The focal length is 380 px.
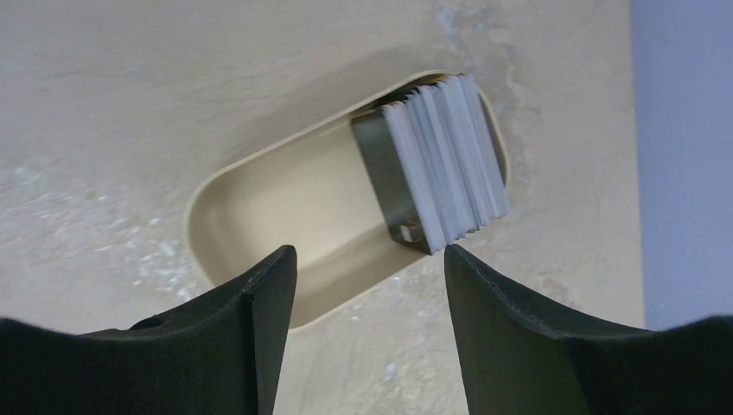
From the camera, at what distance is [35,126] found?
0.201 metres

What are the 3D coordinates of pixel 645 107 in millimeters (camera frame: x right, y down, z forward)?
(227, -89, 310)

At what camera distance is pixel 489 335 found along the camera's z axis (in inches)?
3.63

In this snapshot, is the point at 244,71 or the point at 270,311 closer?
the point at 270,311

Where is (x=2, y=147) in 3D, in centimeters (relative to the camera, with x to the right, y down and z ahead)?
(-19.9, -3.6, 19.9)

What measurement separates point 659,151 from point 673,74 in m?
0.062

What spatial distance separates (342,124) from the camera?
0.801ft

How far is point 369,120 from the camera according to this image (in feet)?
0.705

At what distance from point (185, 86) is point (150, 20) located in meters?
0.038

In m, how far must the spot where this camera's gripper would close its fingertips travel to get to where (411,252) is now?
0.094

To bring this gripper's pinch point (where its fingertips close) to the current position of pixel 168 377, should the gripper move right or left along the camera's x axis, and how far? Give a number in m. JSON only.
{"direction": "left", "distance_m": 0.030}

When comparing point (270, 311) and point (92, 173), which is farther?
point (92, 173)

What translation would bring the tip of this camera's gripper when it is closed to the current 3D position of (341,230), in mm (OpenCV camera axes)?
(-21, -4, 107)

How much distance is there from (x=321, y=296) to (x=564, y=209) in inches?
8.02

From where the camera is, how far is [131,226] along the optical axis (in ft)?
0.729

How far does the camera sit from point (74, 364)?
1.70 inches

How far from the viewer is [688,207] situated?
12.59 inches

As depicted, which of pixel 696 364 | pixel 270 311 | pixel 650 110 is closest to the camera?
pixel 696 364

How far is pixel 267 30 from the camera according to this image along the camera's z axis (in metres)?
0.222

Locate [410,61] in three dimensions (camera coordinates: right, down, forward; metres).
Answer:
(0.024, -0.101, 0.248)

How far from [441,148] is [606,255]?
0.217 m

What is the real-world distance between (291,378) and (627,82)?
0.345 m

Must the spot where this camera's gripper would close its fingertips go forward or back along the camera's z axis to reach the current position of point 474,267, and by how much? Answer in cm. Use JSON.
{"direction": "back", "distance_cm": 3.6}

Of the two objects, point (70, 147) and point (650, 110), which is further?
point (650, 110)

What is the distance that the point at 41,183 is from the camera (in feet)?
0.677

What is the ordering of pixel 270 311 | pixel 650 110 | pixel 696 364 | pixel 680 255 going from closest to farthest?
pixel 696 364, pixel 270 311, pixel 650 110, pixel 680 255

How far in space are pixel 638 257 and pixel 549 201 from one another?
11.6 cm
